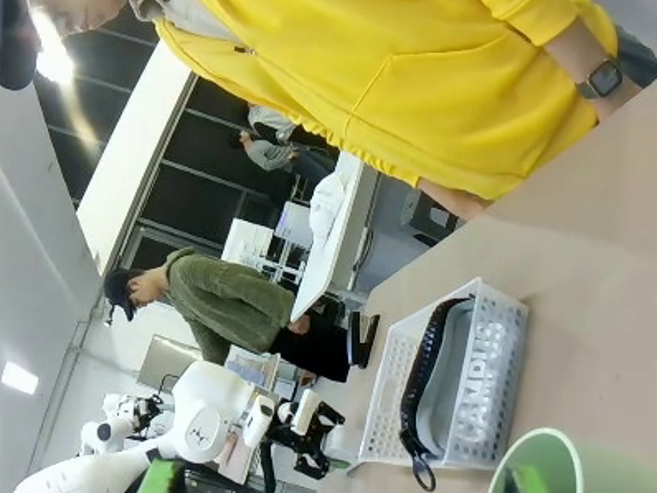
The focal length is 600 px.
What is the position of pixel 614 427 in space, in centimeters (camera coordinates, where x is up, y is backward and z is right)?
(-16.0, -49.2, 26.5)

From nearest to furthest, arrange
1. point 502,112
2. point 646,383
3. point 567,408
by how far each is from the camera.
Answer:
point 646,383 < point 567,408 < point 502,112

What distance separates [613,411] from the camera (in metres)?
0.502

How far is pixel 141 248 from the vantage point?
5399mm

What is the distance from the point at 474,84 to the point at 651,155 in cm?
24.2

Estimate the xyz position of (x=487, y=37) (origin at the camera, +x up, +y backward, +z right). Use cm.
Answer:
(25.5, -68.4, 19.3)

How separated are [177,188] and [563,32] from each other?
4.937 metres

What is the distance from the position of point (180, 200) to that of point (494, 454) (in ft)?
16.345

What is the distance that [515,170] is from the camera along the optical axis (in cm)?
79.7

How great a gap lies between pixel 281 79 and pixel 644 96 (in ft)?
1.526

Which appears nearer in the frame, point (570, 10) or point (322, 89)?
point (570, 10)

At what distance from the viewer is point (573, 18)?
60.6 centimetres

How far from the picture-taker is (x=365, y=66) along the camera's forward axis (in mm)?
716

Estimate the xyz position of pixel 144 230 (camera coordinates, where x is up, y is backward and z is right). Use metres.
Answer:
(0.170, -5.376, -1.692)

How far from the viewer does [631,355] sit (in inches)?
19.86

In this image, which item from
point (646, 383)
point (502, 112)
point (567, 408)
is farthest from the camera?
point (502, 112)

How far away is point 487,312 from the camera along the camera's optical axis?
624 mm

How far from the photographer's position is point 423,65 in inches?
27.70

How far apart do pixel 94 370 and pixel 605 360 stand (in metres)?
5.823

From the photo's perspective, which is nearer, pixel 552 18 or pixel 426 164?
pixel 552 18

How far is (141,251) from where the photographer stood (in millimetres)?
5402

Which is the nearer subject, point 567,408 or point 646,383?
point 646,383

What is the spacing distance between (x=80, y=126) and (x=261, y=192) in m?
1.696
